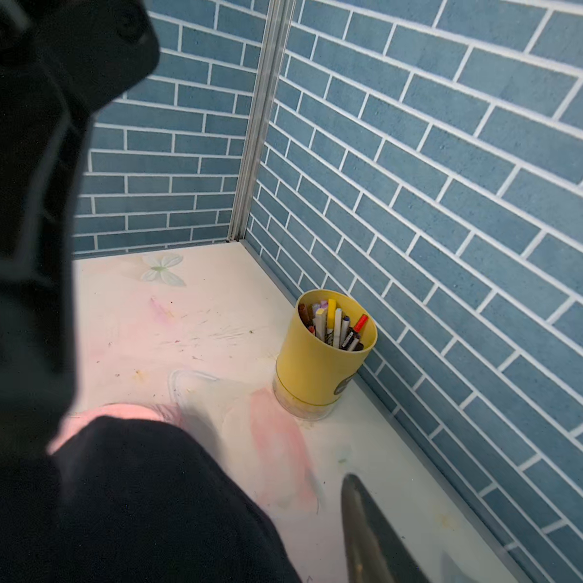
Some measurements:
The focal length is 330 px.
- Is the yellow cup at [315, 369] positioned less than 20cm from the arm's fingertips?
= No
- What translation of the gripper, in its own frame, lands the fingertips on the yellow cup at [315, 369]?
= 6.2cm to the right / 18.0cm down / 28.8cm forward
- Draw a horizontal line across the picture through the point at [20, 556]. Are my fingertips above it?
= Yes
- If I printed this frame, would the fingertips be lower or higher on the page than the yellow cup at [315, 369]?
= Lower
